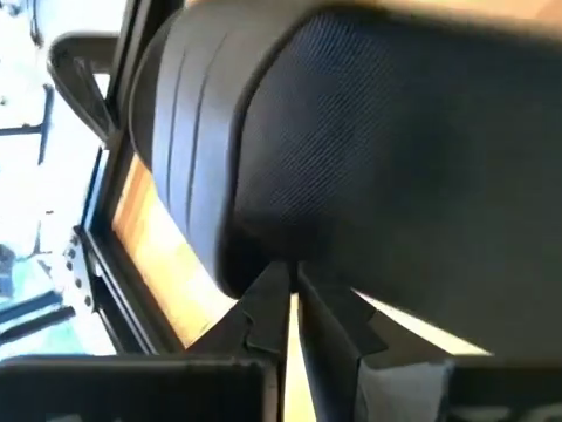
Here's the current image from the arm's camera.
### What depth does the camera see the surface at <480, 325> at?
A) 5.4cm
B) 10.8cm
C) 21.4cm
B

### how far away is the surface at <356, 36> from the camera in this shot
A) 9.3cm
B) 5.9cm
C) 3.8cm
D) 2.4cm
A

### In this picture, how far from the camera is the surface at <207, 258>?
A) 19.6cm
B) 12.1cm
B

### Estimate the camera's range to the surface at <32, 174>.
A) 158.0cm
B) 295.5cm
B

